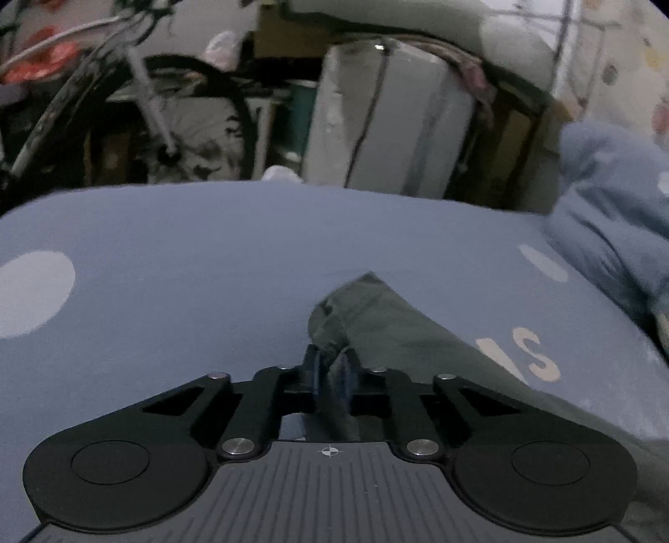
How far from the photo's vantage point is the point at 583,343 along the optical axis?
0.832 ft

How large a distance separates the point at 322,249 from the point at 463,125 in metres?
0.69

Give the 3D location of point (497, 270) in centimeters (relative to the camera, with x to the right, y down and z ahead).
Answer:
(19.8, -0.9, 33.2)

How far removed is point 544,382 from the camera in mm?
197

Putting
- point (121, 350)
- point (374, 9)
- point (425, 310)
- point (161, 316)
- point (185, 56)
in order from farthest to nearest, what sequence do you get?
point (185, 56) → point (374, 9) → point (425, 310) → point (161, 316) → point (121, 350)

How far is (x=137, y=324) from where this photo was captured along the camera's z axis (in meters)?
0.16

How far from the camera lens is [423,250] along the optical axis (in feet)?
1.06

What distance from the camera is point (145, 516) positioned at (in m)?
0.03

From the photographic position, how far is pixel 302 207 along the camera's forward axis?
34.3cm

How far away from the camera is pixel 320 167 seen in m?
0.86

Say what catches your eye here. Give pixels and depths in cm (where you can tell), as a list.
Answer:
- crumpled blue duvet [615,209]
- dark grey-green garment [389,318]
- blue bedsheet [188,251]: 23.3 cm

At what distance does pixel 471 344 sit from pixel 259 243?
19.1 centimetres

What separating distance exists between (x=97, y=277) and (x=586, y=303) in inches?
21.57

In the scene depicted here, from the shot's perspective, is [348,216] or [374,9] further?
[374,9]

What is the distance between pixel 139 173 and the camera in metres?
0.85

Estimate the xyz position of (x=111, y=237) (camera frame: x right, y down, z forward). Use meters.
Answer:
(-0.189, -0.036, 0.225)

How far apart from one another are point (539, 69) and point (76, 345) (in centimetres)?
92.6

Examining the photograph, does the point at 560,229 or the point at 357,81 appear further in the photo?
the point at 357,81
